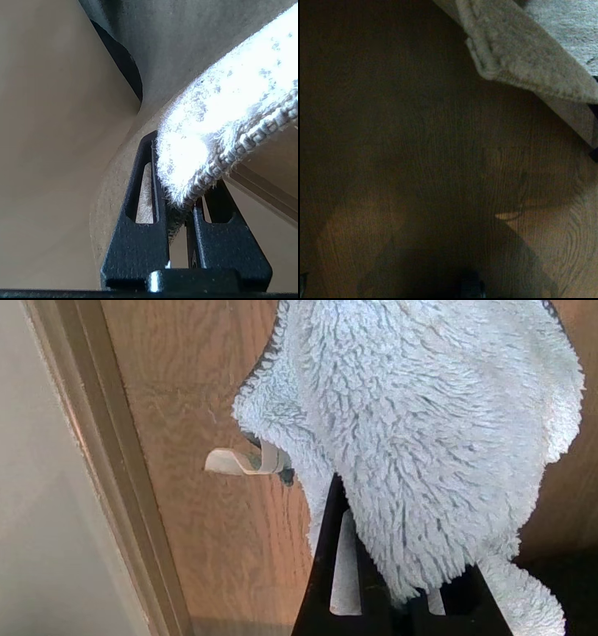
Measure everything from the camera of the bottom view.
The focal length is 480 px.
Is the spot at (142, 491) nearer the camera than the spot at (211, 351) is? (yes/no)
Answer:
No
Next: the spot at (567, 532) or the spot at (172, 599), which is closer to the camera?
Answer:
spot at (567, 532)
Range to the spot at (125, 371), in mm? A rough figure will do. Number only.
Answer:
479
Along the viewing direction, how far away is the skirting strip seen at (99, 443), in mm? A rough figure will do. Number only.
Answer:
480
